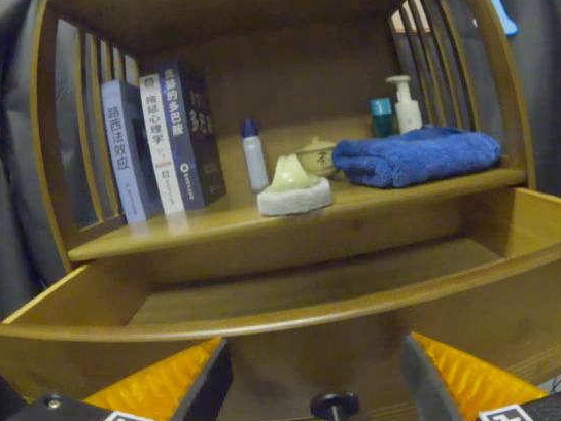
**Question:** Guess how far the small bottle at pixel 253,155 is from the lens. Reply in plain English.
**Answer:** The distance from the camera to the small bottle at pixel 253,155 is 21.6 inches.

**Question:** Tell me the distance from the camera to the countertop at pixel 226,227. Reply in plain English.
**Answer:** The camera's distance to the countertop at pixel 226,227 comes out to 12.8 inches.

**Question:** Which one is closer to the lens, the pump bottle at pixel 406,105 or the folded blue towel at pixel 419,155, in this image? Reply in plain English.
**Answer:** Checking the pump bottle at pixel 406,105 against the folded blue towel at pixel 419,155, the one with less depth is the folded blue towel.

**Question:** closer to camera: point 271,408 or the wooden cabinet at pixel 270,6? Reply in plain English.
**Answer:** In the comparison between point 271,408 and the wooden cabinet at pixel 270,6, the closer to the camera is point 271,408.

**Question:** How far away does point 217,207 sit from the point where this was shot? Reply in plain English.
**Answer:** The range from the camera to point 217,207 is 18.9 inches.

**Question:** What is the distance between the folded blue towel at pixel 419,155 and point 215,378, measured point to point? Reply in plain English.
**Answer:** The estimated distance from point 215,378 to the folded blue towel at pixel 419,155 is 12.1 inches.

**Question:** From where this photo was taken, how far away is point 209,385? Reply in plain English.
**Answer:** The range from the camera to point 209,385 is 4.3 inches.

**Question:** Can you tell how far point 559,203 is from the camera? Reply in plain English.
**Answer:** In this image, the depth of point 559,203 is roughly 9.2 inches.

